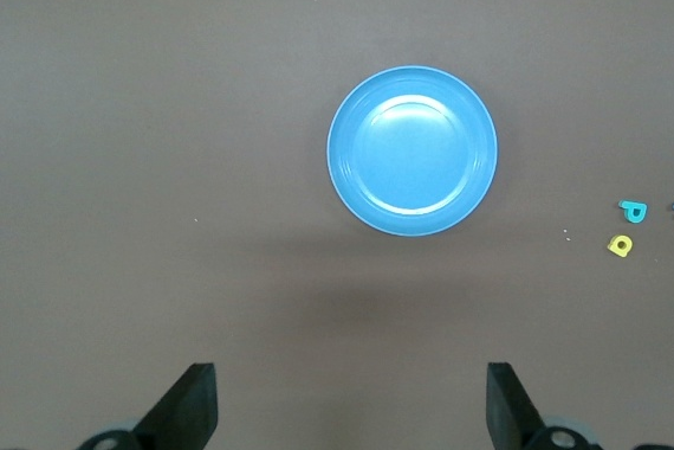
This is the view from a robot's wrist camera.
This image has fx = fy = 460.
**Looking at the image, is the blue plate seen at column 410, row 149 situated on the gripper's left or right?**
Right.

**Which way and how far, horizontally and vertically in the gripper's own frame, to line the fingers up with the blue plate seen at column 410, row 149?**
Right 44 millimeters / up 87 millimeters.

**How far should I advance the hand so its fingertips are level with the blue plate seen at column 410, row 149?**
Approx. 396 millimeters.

